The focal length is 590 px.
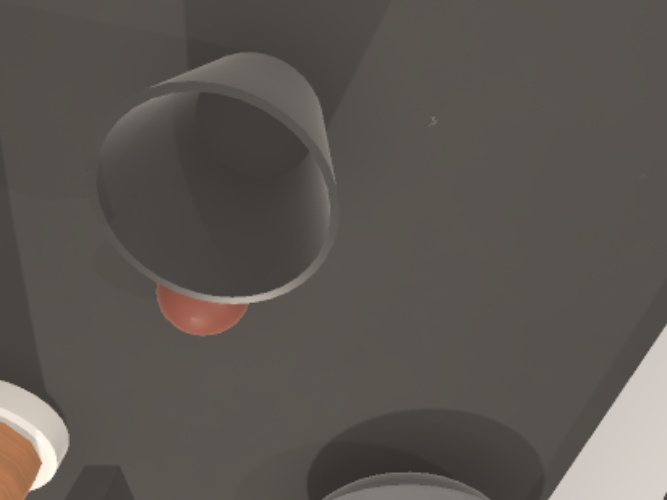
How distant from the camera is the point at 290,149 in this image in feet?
0.87

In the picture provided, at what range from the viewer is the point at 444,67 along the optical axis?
245 mm

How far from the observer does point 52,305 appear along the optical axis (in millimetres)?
329

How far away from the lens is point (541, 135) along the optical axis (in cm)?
25.7

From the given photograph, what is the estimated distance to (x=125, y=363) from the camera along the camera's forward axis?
0.35 metres

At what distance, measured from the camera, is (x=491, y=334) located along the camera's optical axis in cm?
31.9

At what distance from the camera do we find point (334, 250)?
0.30m

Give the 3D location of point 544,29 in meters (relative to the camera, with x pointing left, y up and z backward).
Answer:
(-0.084, 0.088, -0.234)

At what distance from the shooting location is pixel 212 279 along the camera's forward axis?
0.23m

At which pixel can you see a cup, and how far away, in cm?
[219,180], 26.4 cm
